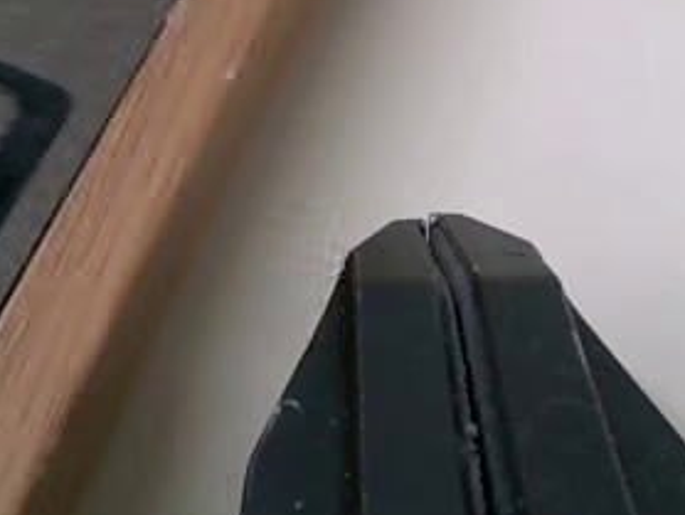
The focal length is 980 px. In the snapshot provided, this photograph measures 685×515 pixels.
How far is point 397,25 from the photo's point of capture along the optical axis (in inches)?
5.13

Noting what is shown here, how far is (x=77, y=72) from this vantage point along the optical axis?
0.101 meters

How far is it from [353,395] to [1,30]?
6.1cm

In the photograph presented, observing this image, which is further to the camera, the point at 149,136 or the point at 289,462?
the point at 149,136

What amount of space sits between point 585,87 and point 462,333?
0.063 metres

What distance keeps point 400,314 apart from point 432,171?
4.8cm

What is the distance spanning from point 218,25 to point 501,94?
41 mm

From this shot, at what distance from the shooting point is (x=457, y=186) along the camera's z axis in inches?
4.67

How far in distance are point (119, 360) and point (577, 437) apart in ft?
0.149

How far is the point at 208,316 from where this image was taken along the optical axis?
114mm

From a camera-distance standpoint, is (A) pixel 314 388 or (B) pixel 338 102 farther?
(B) pixel 338 102

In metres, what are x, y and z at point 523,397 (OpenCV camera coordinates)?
(0.012, 0.009, 0.067)

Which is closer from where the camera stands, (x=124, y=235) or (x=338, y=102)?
(x=124, y=235)

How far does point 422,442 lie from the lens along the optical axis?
65 millimetres

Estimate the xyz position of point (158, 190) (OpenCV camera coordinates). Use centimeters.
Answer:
(-1.8, -0.6, 9.3)

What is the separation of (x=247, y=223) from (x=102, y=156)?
2.8cm

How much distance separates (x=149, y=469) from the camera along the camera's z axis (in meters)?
0.106

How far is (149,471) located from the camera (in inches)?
4.17

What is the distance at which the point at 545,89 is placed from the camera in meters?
0.125

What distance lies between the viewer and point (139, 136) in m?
0.096

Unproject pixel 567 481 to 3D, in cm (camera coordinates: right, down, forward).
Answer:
(1.4, 1.4, 6.2)
